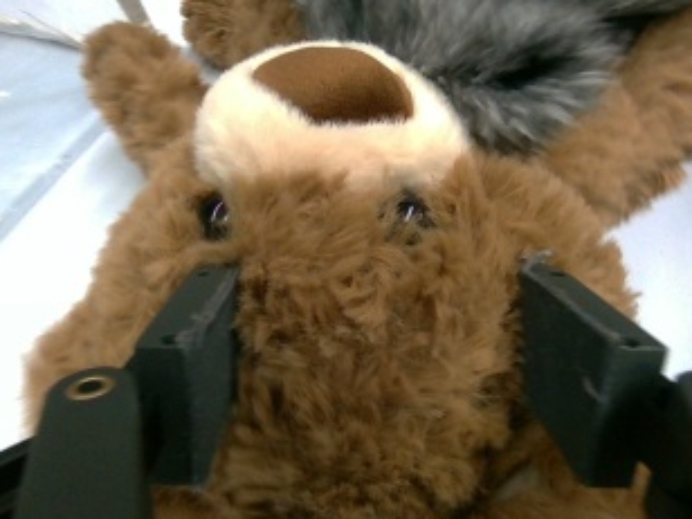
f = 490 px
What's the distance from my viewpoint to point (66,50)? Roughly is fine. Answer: It's roughly 0.29m from the lens.
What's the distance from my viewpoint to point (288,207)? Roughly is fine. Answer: It's roughly 0.09m from the lens.
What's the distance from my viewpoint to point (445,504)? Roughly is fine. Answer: It's roughly 0.09m from the lens.
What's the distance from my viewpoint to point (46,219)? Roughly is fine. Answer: It's roughly 0.22m from the lens.
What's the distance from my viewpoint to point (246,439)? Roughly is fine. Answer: It's roughly 0.08m from the lens.
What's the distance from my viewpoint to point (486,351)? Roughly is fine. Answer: It's roughly 0.09m from the lens.
